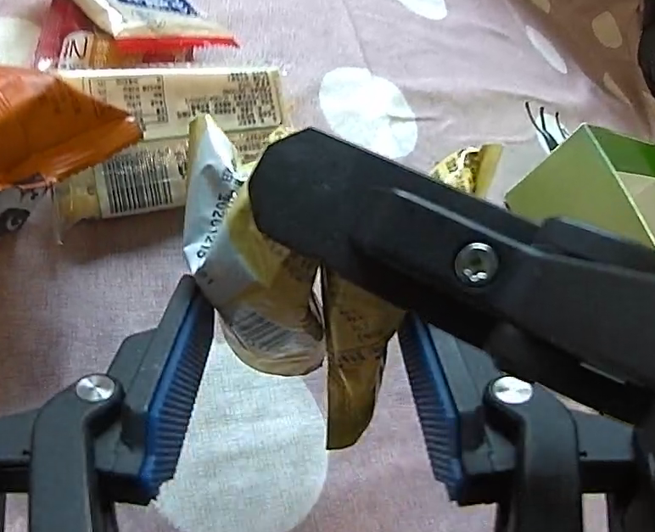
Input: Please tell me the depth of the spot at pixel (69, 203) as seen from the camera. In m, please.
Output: approx. 0.158 meters
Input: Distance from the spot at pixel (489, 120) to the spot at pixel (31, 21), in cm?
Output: approx. 29.6 centimeters
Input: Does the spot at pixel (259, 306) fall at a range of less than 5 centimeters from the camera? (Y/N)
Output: N
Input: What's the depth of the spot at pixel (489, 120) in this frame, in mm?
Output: approx. 344 millimeters
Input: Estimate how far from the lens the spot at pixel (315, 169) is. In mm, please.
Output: approx. 75 millimeters
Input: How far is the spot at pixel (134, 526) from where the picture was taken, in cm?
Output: approx. 13.4 centimeters
